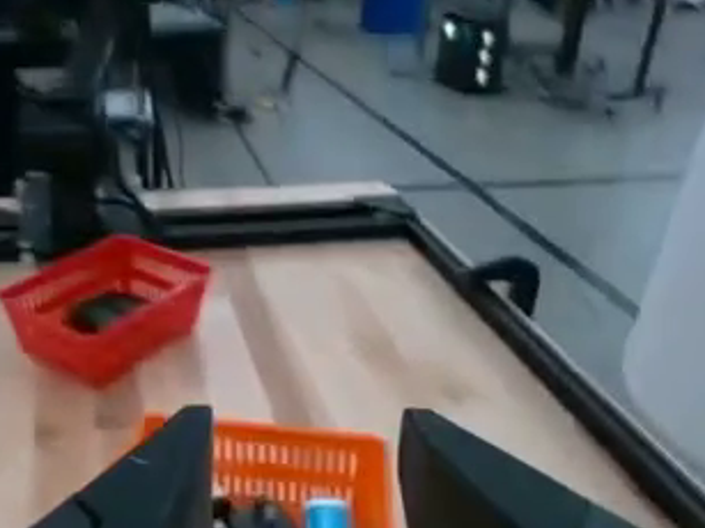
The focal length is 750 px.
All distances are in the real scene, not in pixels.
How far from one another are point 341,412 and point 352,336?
11.5 centimetres

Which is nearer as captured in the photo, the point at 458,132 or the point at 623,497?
the point at 623,497

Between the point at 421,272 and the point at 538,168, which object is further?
the point at 538,168

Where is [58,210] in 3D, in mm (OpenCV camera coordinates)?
(-294, -55, 714)

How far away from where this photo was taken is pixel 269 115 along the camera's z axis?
14.513ft

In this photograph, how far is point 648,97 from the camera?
17.133 feet

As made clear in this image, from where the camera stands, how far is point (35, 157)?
2.274ft

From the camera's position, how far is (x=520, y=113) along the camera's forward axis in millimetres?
4848

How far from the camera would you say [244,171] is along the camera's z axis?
11.543 ft

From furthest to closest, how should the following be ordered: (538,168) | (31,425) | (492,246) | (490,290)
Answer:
(538,168) → (492,246) → (490,290) → (31,425)

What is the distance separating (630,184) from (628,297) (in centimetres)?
128.8

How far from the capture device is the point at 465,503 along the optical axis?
81mm

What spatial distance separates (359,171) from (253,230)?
288.8cm

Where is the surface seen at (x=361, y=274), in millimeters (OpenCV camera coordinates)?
(7, 12, 787)

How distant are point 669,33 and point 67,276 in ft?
19.213

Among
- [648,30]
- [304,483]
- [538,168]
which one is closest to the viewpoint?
[304,483]

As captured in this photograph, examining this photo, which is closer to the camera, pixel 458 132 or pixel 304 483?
pixel 304 483

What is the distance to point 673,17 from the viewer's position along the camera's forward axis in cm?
572.3

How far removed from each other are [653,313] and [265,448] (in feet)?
0.777

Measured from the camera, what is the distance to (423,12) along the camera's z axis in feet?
17.407

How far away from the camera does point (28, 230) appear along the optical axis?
0.717 meters

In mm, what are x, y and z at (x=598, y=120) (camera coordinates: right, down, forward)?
(1449, -854, 4818)

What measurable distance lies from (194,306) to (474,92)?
4648mm
